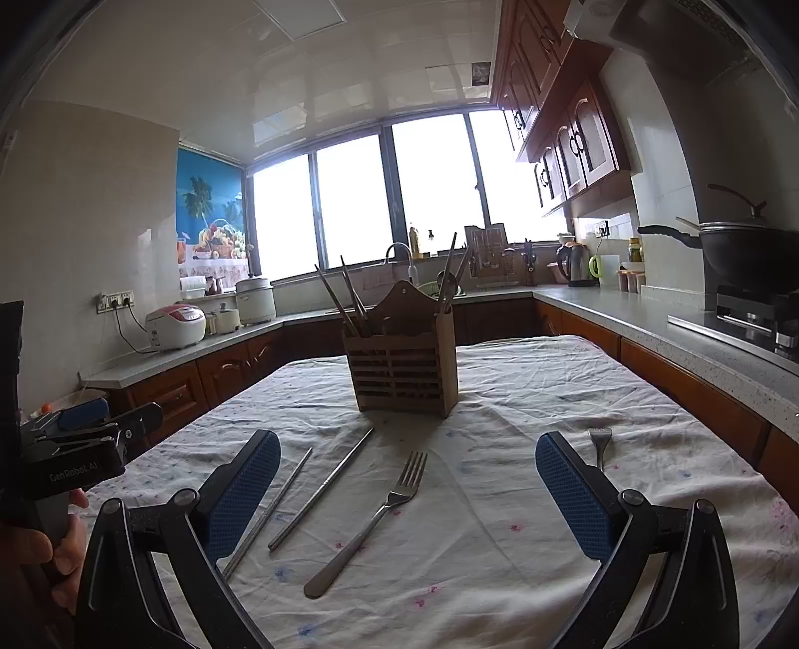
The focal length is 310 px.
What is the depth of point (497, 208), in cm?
208.7
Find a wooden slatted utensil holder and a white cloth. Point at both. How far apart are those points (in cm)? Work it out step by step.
Wooden slatted utensil holder: at (403, 368), depth ≈ 41.2 cm
White cloth: at (478, 564), depth ≈ 16.5 cm
Gap in the image plane ≈ 12.7 cm
Depth gap = 41.2 − 16.5 = 24.7 cm
Total distance = √(gap in the image plane² + depth gap²) = √(12.7² + 24.7²) = 27.8 cm
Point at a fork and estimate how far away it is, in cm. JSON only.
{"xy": [409, 481], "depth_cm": 27.4}
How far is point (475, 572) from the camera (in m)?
0.158
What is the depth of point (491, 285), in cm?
184.8
